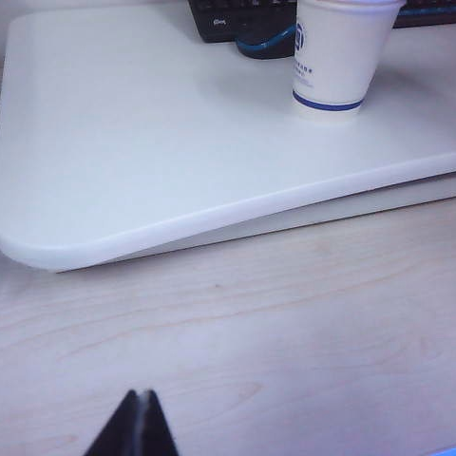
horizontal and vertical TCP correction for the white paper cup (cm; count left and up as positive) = (-10.9, +5.2)
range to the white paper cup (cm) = 28.6
